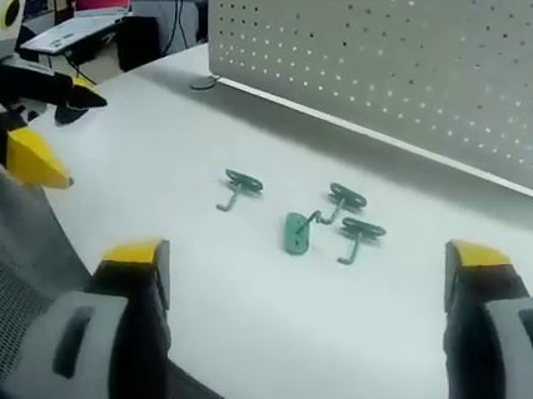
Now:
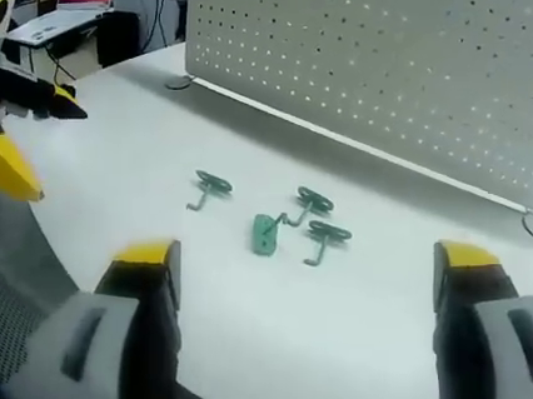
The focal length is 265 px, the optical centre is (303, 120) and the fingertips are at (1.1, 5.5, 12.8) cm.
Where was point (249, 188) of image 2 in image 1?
[281, 186]
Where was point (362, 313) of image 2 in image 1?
[396, 311]
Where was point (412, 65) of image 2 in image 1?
[440, 55]
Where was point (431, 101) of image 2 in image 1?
[460, 91]
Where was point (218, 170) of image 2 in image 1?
[247, 169]
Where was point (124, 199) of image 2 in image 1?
[151, 200]
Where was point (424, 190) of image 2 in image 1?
[456, 184]
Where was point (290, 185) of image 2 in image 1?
[323, 182]
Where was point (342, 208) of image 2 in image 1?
[375, 204]
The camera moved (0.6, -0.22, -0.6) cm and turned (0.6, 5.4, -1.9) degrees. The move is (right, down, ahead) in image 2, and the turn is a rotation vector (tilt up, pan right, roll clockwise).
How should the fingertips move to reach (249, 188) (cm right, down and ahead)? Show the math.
Match in image 1: (281, 186)
Lens distortion: small
With the camera's turn undone = (281, 186) rotated by (-0.6, -5.4, 1.9) degrees = (253, 189)
Parallax in x = 253 - 249 = 4 px, too small to triangulate
Depth ≈ 29.2 cm
Right of the camera ≈ -6.2 cm
Down from the camera ≈ 7.8 cm
Offset = (right, down, depth) - fingertips = (-6.2, 7.8, 29.2) - (1.1, 5.5, 12.8) = (-7.3, 2.3, 16.4) cm
Is that point where the fingertips would close? no
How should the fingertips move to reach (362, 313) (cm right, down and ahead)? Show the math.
Match in image 1: (396, 311)
Lens distortion: too large to triangulate
Depth ≈ 18.1 cm
Right of the camera ≈ 5.1 cm
Down from the camera ≈ 16.7 cm
Offset = (right, down, depth) - fingertips = (5.1, 16.7, 18.1) - (1.1, 5.5, 12.8) = (4.0, 11.2, 5.3) cm
Is that point where the fingertips would close? no
